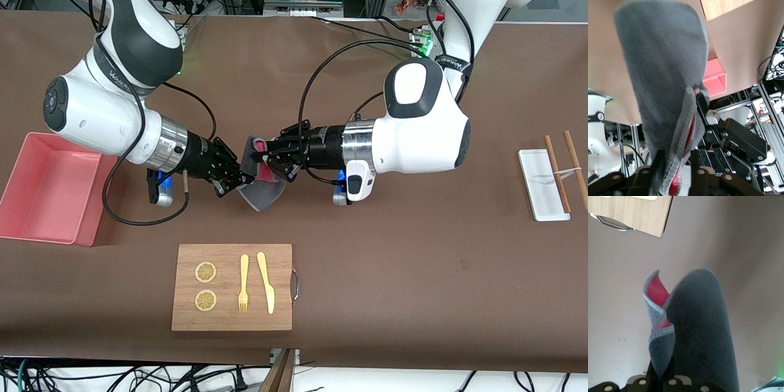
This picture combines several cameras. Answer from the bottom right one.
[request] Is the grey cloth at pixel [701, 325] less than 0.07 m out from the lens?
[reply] no
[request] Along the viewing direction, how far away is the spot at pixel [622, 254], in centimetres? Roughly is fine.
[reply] approx. 51 cm
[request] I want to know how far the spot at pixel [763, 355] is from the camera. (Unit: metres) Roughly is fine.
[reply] approx. 0.71 m
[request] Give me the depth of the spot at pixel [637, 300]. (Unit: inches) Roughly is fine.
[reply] approx. 24 in
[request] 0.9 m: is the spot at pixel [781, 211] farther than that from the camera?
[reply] no
